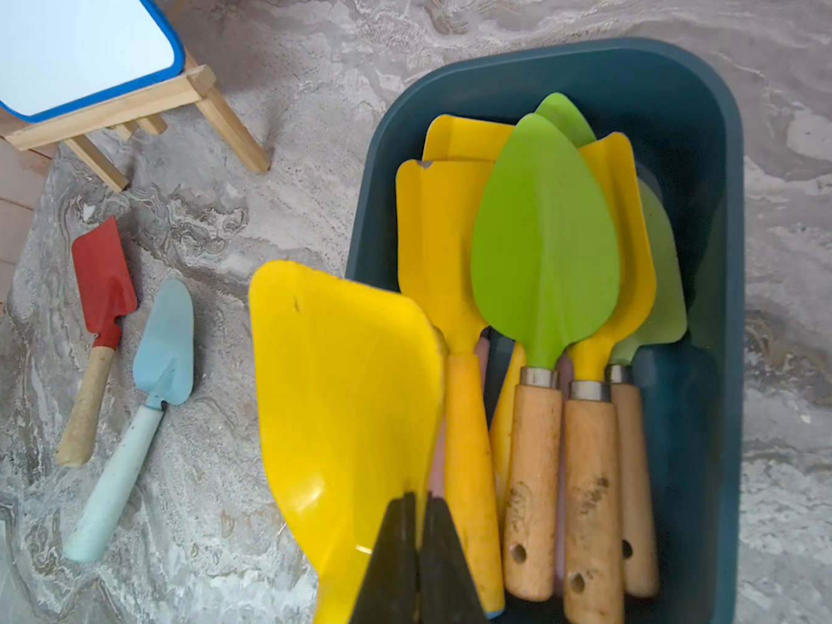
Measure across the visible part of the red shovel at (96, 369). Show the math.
Physical size ≈ 19.7 cm
Endpoints: (90, 457), (108, 219)
Size in pixels = sqrt((108 - 90)^2 + (457 - 219)^2) = 239 px
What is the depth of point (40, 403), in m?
0.397
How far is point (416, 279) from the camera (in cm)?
21.8
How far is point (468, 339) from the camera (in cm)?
21.3
